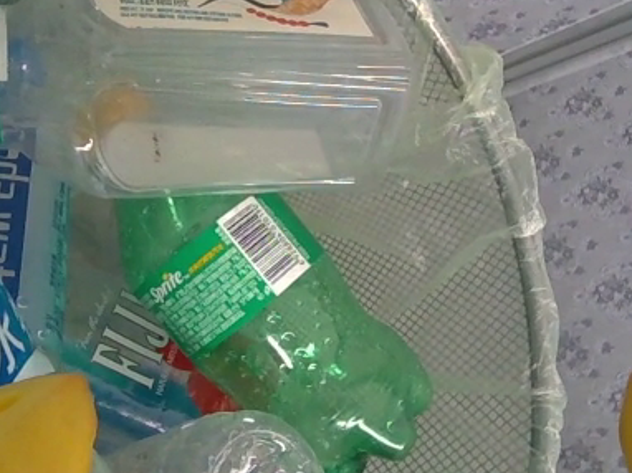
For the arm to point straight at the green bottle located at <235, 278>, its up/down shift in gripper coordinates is 0.049 m down.
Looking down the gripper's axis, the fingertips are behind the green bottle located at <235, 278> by 0.101 m.
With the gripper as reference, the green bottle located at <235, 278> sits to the left.
